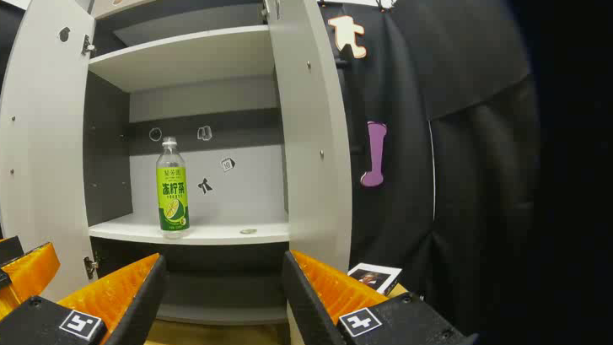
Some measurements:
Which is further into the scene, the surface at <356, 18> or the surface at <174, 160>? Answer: the surface at <356, 18>
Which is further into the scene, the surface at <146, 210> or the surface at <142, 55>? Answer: the surface at <146, 210>
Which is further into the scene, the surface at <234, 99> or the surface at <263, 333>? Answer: the surface at <234, 99>
